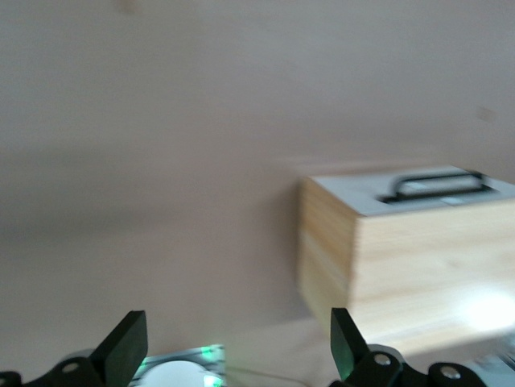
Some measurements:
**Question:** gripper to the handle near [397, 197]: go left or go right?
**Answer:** Right.

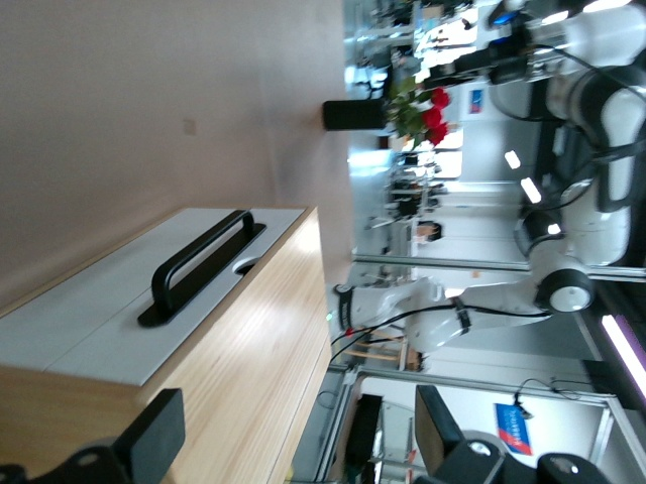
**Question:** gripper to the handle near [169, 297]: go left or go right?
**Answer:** Left.

